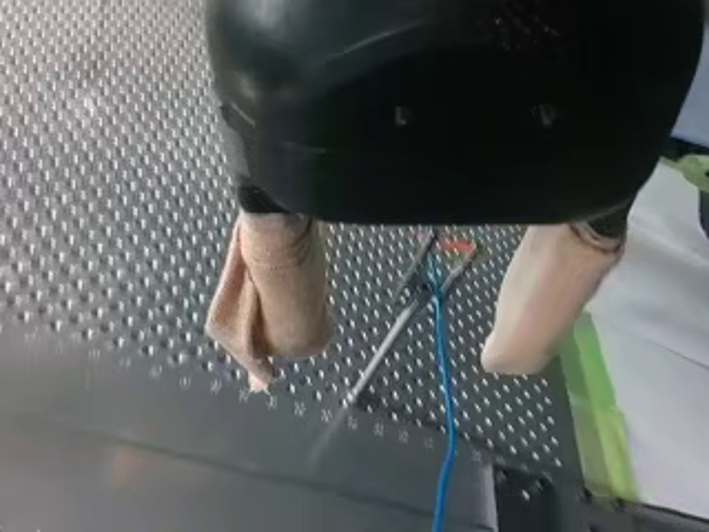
What depth would a depth sensor at the camera report for pixel <419, 435>?

Depth: 19.3 inches.

Checking: how far is pixel <422, 282> from pixel <701, 196>?

Just about 31.1 inches.

How much more distant than pixel <63, 94> is pixel <617, 284>?

Estimated 4.7 inches.

Is pixel <156, 54> in front of pixel <422, 282>, as seen from the camera?

no

Now find how far pixel <617, 284> is from pixel <63, 94>.

Approximately 23.3 inches.

